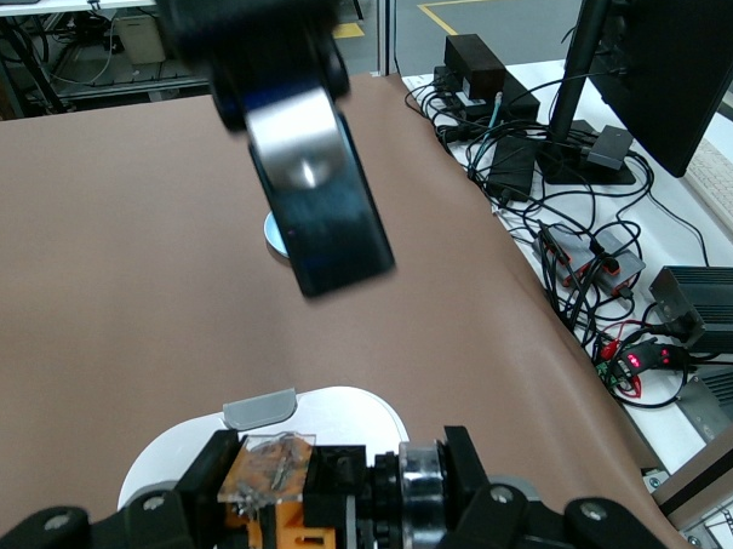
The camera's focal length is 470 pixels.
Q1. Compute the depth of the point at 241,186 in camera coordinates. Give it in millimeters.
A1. ~935 millimeters

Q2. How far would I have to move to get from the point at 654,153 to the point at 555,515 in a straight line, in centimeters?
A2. ~81.6 centimeters

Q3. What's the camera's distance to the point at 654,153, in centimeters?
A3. ~75.7 centimeters

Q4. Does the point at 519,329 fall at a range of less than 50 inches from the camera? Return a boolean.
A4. True

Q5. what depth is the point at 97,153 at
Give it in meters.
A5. ~1.035 meters

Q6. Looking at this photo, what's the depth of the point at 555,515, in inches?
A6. ~4.4 inches

